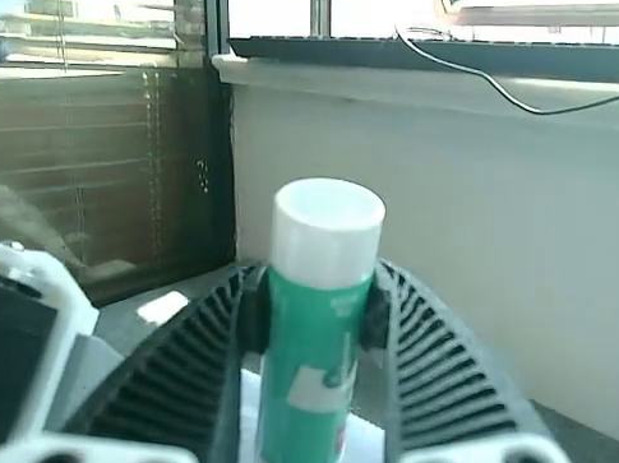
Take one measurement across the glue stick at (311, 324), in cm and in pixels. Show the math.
Real size ≈ 1.8 cm
Edge pixels: (270, 322), (360, 328)
Apparent size = √((360 - 270)² + (328 - 322)²) = 90 px
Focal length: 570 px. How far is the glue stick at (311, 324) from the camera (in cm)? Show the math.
Distance from the camera = focal length · real size / apparent size = 570 · 1.8 / 90 = 11.4 cm
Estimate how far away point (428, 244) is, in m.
0.548
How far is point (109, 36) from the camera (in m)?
0.671
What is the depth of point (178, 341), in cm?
9.6
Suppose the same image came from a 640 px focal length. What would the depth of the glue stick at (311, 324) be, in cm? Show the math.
Distance from the camera = focal length · real size / apparent size = 640 · 1.8 / 90 = 12.8 cm
